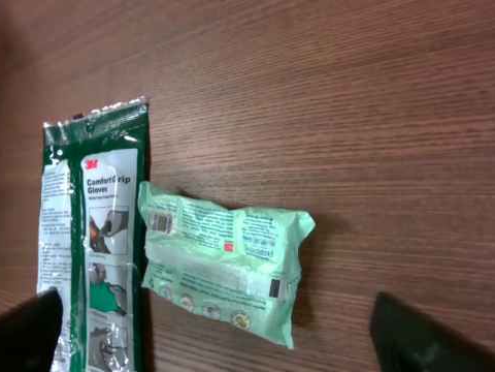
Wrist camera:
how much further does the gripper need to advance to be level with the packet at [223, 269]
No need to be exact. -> 4 inches
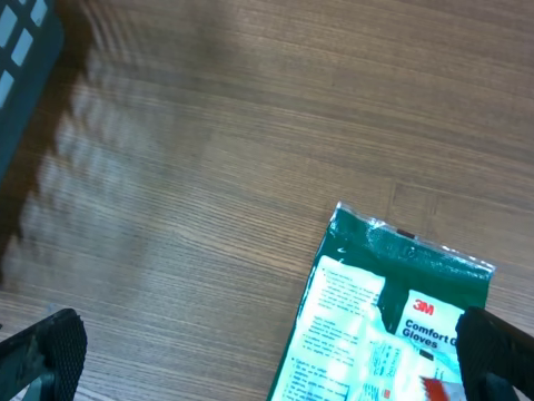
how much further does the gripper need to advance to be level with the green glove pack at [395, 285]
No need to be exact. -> 6 inches
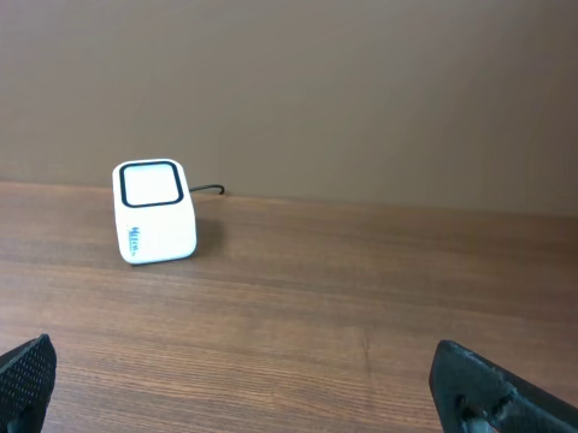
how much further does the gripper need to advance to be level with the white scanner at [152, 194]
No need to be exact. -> 14 inches
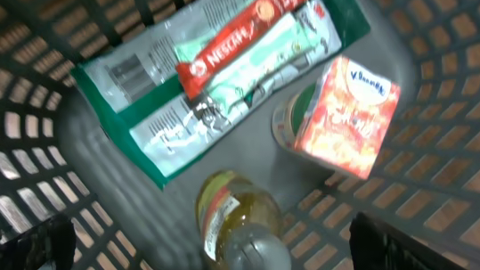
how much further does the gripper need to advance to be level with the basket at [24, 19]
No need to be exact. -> 5 inches
